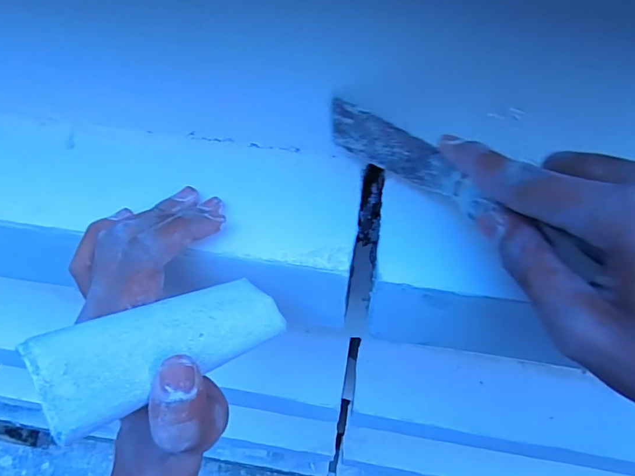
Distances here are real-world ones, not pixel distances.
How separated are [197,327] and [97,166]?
14.0 cm

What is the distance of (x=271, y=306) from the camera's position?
0.22 meters

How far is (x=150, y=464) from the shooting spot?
239 millimetres

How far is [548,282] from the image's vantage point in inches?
6.64

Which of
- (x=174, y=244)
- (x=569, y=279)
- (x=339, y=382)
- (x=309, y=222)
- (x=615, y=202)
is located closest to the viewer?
(x=615, y=202)

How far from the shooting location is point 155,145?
0.910ft

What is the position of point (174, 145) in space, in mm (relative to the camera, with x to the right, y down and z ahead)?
(-91, -59, 276)

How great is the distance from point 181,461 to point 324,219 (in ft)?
0.52

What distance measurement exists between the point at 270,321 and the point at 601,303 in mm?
142

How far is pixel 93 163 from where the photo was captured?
0.27 metres

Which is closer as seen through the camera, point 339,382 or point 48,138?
point 48,138

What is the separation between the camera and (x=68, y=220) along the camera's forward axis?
0.806ft

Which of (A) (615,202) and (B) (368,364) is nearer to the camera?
(A) (615,202)

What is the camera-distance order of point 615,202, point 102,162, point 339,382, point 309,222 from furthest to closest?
point 339,382 → point 102,162 → point 309,222 → point 615,202

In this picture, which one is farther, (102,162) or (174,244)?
(102,162)

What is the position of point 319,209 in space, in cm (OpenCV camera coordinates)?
(0.2, -1.7, 25.2)

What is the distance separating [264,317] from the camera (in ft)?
0.69

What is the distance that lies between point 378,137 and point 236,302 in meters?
0.12

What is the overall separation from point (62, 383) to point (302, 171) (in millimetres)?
168

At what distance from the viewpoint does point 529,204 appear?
17.2 cm

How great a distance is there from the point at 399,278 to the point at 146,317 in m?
0.12

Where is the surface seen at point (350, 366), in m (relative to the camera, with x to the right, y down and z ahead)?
(0.037, 0.145, 0.480)

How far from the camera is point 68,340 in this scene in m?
0.17
